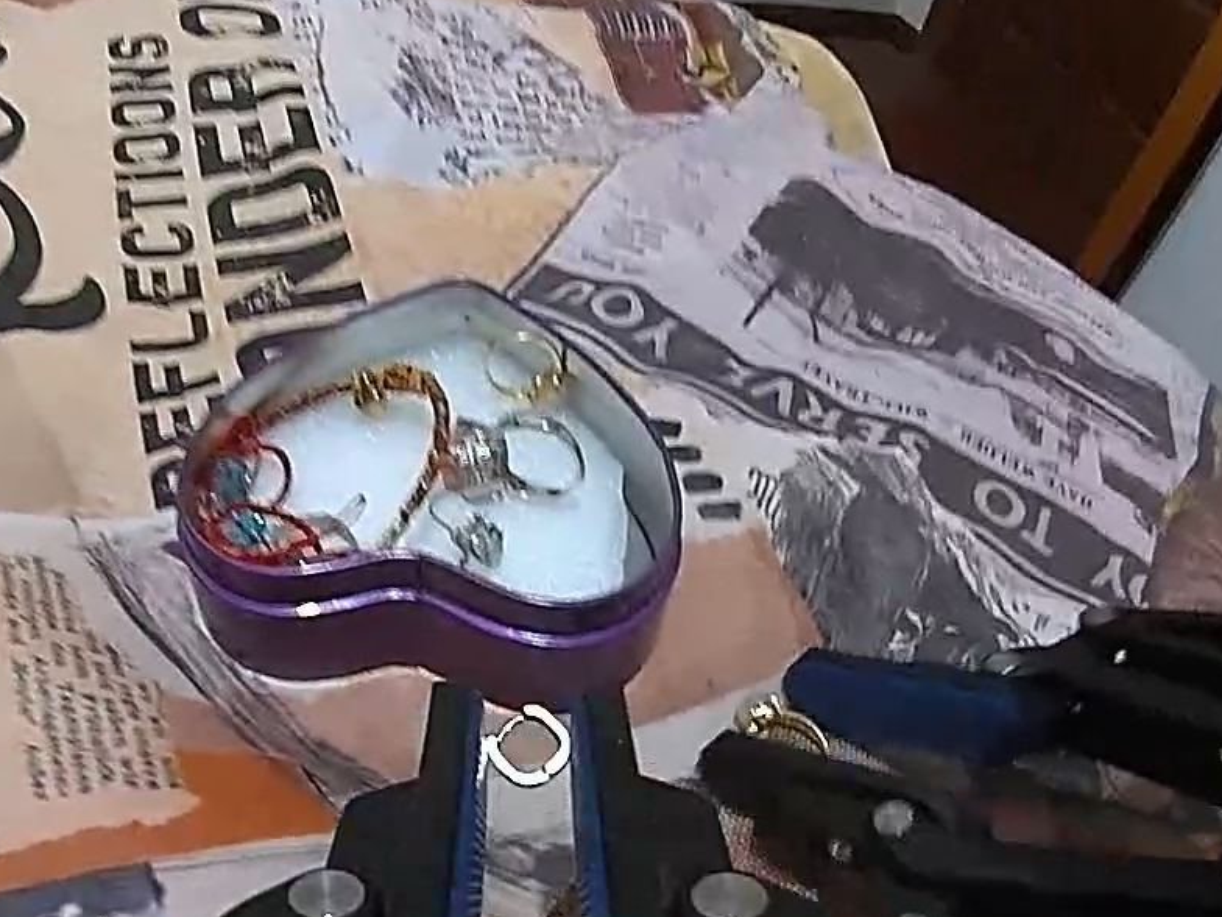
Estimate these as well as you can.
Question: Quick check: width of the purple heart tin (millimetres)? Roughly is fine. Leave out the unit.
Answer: 102

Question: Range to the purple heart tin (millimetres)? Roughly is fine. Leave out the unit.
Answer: 177

